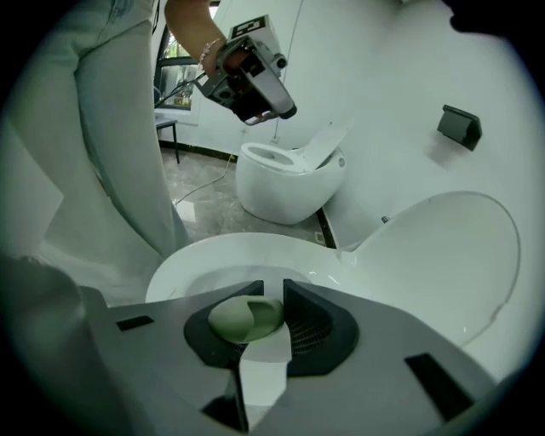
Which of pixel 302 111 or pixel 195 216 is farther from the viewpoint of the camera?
pixel 302 111

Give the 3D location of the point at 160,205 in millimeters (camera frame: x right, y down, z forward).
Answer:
(-277, -31, 257)

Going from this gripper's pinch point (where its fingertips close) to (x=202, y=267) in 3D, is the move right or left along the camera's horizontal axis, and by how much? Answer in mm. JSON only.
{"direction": "left", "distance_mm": 136}

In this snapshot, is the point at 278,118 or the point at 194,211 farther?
the point at 278,118

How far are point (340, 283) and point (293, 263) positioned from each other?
0.435 feet

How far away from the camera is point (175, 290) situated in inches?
7.19

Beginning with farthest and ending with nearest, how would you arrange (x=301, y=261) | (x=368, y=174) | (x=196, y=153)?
(x=196, y=153) > (x=368, y=174) > (x=301, y=261)

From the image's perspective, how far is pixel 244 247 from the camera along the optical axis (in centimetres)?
28.4

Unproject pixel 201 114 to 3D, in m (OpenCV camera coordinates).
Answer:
(-0.743, -1.066, 1.014)

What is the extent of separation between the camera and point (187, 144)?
1.202 metres

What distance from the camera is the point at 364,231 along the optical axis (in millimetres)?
679

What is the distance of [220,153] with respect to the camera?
130.0cm

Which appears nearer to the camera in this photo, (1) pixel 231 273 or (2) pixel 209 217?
(1) pixel 231 273

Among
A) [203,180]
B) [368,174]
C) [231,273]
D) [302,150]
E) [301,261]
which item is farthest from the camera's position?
[203,180]

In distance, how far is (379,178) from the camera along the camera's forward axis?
62.1 cm

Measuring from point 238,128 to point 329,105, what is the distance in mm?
938

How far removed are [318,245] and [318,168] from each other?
18.33 inches

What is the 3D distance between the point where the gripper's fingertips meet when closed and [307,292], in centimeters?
3.9

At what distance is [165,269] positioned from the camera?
18.9cm

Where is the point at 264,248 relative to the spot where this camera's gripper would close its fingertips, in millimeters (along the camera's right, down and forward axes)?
(-15, 18, 194)

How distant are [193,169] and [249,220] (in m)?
0.783

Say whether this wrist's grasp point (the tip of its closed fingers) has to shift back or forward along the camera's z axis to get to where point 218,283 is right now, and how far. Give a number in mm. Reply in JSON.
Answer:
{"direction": "forward", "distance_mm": 151}

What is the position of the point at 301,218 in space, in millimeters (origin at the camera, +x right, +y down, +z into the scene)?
(200, 2, 903)

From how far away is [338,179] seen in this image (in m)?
0.682

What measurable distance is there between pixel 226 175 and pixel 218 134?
50.1 centimetres

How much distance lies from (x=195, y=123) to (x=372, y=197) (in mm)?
1724

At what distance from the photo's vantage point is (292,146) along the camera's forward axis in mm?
1280
